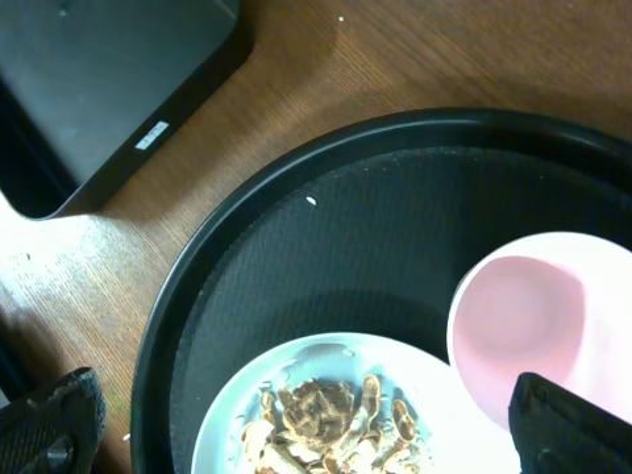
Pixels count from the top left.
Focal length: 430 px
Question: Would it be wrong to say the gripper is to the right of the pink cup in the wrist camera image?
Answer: Yes

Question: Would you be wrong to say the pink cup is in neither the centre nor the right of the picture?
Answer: Yes

